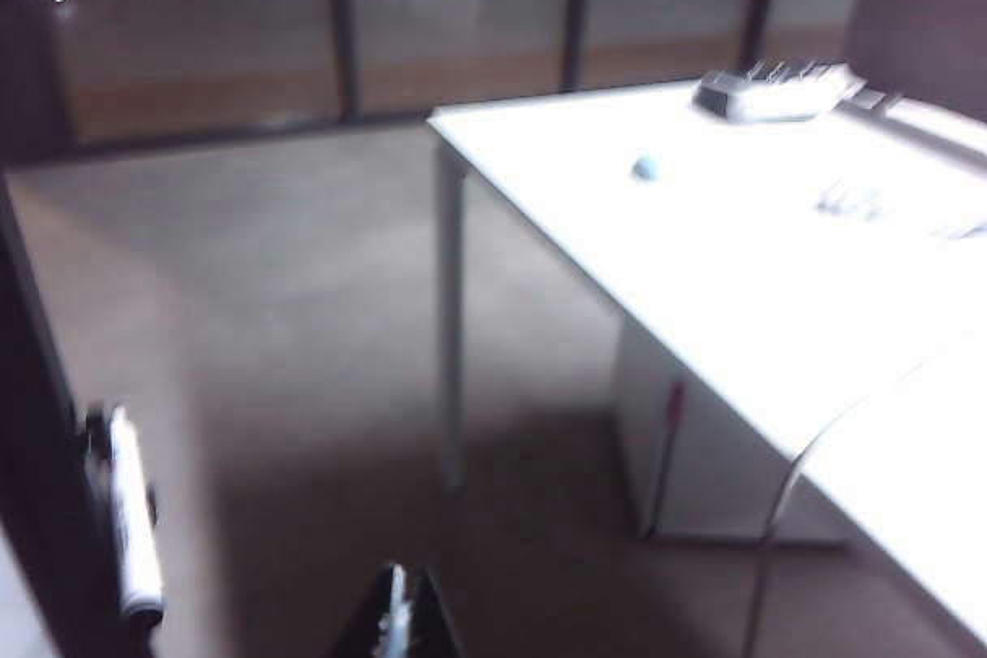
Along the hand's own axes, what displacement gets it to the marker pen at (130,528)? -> left: 14.1 cm, down: 17.0 cm, forward: 15.0 cm
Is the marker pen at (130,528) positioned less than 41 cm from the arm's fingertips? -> yes
